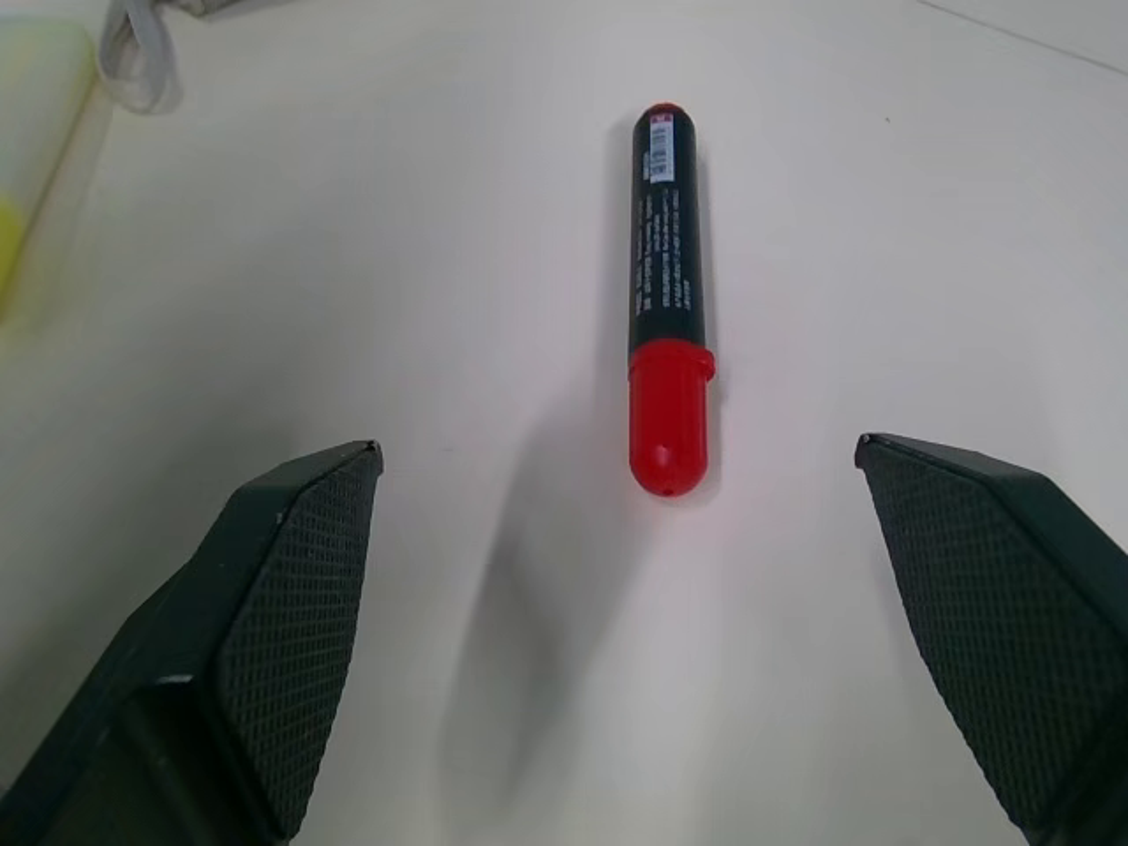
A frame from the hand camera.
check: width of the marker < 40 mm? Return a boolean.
true
